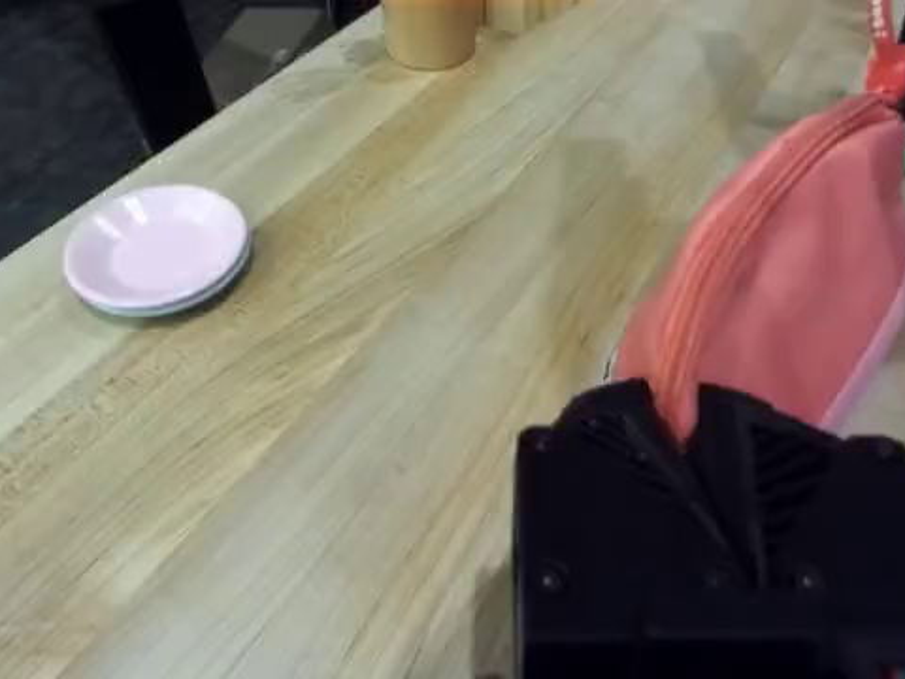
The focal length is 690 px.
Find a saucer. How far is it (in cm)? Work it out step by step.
Pixel: (157, 248)
Edge pixels: (63, 251), (249, 251)
Span in the image = 249 - 63 = 186 px
True span: about 8.2 cm
Depth = focal length * true span / span in the image = 690 * 8.2 / 186 = 30.4 cm
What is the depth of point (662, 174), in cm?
38.2
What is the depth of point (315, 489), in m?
0.26
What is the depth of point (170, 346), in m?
0.30
